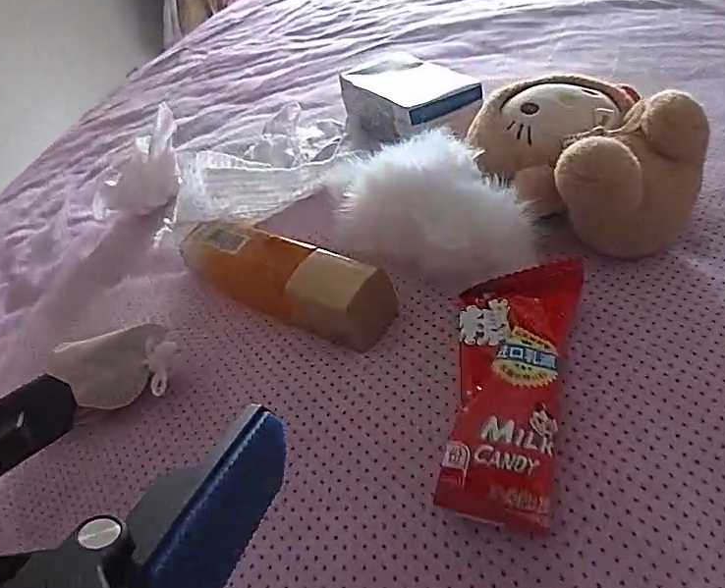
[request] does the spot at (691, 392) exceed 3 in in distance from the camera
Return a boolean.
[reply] true
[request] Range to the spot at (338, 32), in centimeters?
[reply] 70.5 cm
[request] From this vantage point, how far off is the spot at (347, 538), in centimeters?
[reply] 18.2 cm
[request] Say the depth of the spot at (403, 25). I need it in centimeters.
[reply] 64.6 cm
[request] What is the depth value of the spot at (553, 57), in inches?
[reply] 17.6 in
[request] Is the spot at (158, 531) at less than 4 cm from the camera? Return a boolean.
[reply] false
